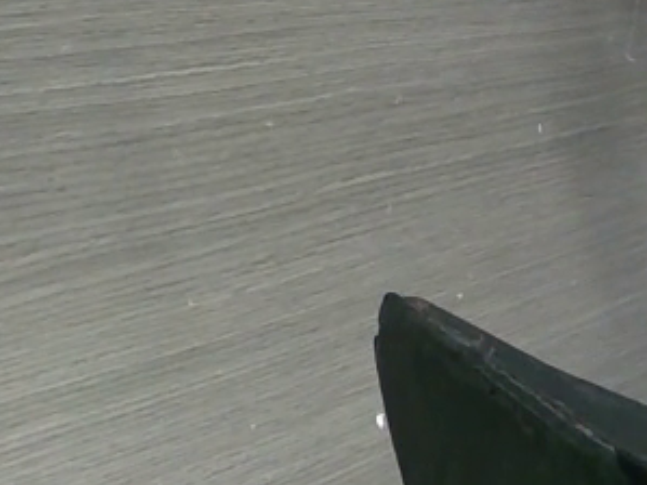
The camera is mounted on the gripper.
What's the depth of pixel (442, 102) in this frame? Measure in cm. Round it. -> 42 centimetres
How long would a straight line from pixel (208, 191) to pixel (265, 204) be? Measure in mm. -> 25 millimetres
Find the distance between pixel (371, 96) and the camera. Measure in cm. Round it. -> 39 centimetres
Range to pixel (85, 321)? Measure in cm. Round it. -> 29 centimetres
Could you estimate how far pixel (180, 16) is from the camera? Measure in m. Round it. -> 0.33 metres
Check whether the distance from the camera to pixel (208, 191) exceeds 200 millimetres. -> Yes
